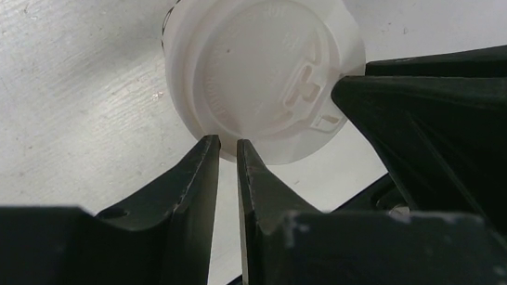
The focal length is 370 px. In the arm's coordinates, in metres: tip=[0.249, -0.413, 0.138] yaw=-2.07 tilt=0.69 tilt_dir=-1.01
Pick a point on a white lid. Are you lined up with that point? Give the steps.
White lid: pixel (260, 43)
Where the gripper would land if it went straight down: (223, 141)
Gap right in the picture ≈ 0.014 m
Gap up in the picture ≈ 0.041 m
Picture right, in the arm's axes = (cos(yaw), sin(yaw)) = (cos(-2.07), sin(-2.07)) = (-0.479, -0.878)
Picture up, in the arm's axes = (-sin(yaw), cos(yaw)) = (0.878, -0.479)
Move = gap right × picture right + gap up × picture up = 0.014 × (-0.479, -0.878) + 0.041 × (0.878, -0.479) = (0.029, -0.032) m
New position = tip + move = (0.249, -0.413) + (0.029, -0.032) = (0.278, -0.445) m
Distance to move = √(0.029² + (-0.032)²) = 0.043 m
Lined up (within 0.02 m)? 0.043 ≥ 0.02, so no
